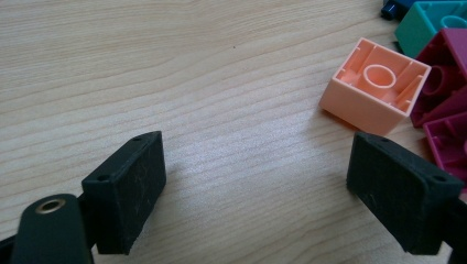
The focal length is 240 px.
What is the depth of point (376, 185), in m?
0.08
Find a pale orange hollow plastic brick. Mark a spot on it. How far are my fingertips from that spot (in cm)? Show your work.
Where the fingertips would meet: at (254, 148), depth ~ 11.4 cm
Pale orange hollow plastic brick: at (371, 91), depth ~ 10.0 cm
Ahead = object depth - fingertip depth = 10.0 - 11.4 = -1.4 cm
Right of the fingertips ~ 4.9 cm
Down from the fingertips ~ -2.5 cm
Straight-line distance = sqrt(ahead**2 + right**2 + down**2) = sqrt((-1.4)**2 + 4.9**2 + (-2.5)**2) = 5.7 cm
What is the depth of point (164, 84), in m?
0.13
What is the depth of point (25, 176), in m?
0.10
